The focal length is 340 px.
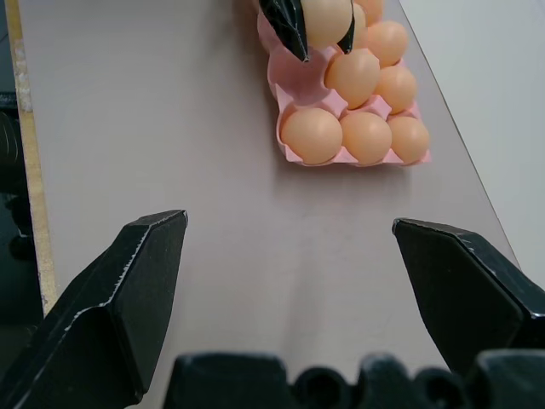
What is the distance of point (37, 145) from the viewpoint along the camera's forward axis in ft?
0.626

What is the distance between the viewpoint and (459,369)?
75mm

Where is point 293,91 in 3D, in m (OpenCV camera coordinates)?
(0.016, -0.078, 0.237)

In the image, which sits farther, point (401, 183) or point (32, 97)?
point (401, 183)

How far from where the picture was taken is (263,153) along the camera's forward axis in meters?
0.240

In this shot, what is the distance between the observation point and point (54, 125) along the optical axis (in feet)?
0.650

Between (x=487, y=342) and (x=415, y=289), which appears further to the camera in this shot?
(x=415, y=289)

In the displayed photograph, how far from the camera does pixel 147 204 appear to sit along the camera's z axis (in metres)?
0.197

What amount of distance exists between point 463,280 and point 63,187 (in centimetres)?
19.6

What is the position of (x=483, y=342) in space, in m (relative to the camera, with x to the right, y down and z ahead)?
(0.042, 0.028, 0.067)

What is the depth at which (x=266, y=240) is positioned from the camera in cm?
21.3

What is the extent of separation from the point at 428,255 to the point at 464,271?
14 millimetres

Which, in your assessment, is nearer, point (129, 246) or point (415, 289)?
point (129, 246)

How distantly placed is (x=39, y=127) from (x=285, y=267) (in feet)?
0.549

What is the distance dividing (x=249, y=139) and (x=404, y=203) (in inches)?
5.37

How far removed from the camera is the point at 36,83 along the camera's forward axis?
0.204 metres

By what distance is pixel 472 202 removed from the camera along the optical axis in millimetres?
316

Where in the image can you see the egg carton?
(298, 64)
